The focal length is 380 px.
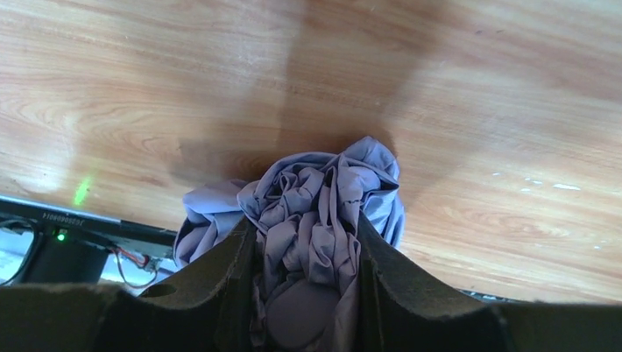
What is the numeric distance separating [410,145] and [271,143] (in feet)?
0.174

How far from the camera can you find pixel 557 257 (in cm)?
21.9

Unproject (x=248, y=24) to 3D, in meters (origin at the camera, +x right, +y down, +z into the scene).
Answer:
(-0.016, -0.038, 0.094)

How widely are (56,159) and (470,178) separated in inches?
8.40

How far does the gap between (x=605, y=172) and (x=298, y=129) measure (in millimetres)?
106

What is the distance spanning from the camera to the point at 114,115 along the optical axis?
0.149 metres

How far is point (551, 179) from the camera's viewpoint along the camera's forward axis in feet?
0.453

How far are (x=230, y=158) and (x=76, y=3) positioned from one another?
0.279 feet

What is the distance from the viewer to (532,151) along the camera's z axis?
12.4 cm

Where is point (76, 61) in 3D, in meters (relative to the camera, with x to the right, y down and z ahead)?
(-0.075, -0.037, 0.120)

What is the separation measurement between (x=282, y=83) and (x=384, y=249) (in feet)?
0.185

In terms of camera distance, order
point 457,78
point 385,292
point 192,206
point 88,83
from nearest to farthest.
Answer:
1. point 385,292
2. point 457,78
3. point 88,83
4. point 192,206

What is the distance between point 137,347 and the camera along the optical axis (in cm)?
4.3

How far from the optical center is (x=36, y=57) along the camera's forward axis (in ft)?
0.399

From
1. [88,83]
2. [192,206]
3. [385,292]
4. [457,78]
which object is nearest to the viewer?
[385,292]

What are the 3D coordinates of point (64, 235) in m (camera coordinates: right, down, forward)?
(-0.212, 0.051, 0.322)

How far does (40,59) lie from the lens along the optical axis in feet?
0.400

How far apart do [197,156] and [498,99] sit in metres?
0.124

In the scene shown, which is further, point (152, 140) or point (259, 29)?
point (152, 140)

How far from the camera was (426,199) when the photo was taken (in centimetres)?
17.4

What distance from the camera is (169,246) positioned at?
33.6 centimetres

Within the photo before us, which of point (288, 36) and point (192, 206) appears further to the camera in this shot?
point (192, 206)
